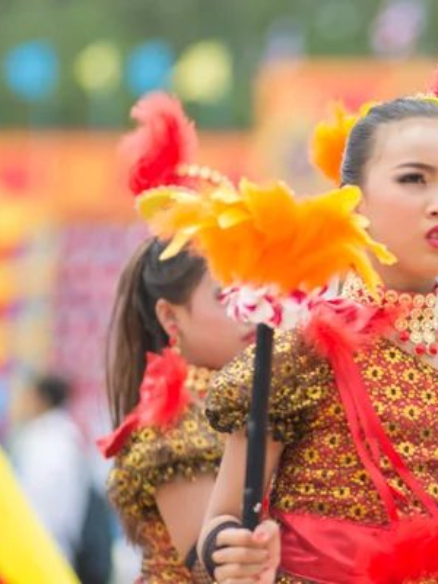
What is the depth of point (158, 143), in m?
7.535
